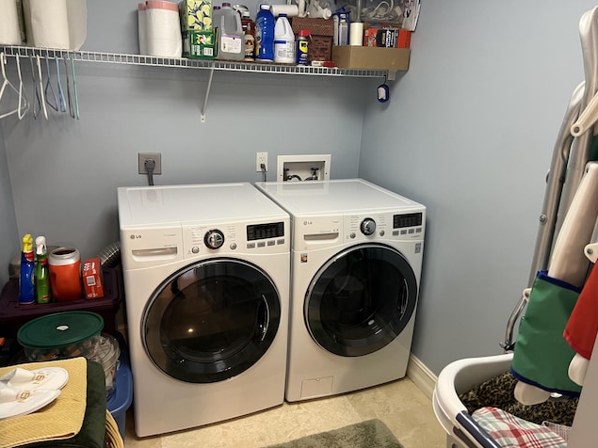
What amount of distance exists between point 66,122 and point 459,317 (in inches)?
76.4

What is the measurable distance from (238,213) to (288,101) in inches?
34.6

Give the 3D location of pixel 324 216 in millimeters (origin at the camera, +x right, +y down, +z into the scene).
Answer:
(102, -32, 1871)

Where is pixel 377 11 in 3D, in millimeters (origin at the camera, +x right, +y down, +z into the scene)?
(376, -1023, 2254)

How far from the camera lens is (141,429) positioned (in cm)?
189

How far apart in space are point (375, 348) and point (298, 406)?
1.45ft

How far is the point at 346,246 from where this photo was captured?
194cm

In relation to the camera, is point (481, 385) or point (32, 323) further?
point (32, 323)

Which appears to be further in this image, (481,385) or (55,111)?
(55,111)

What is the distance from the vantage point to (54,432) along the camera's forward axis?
934mm

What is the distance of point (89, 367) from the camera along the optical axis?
1.21m

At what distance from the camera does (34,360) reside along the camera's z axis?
1.59 metres

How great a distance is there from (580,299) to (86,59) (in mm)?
1976

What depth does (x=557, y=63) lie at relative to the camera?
5.01 ft

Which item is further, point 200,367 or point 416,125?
point 416,125

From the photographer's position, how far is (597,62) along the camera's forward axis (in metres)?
0.88

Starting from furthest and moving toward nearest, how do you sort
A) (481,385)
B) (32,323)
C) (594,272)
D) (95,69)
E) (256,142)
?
(256,142), (95,69), (32,323), (481,385), (594,272)

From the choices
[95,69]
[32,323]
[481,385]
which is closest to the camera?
[481,385]

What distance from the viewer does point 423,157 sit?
2.17 m

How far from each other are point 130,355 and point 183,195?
0.71m

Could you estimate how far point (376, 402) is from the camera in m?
2.20

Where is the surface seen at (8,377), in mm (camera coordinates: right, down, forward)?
(-657, 349, 1061)

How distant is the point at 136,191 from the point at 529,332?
172cm
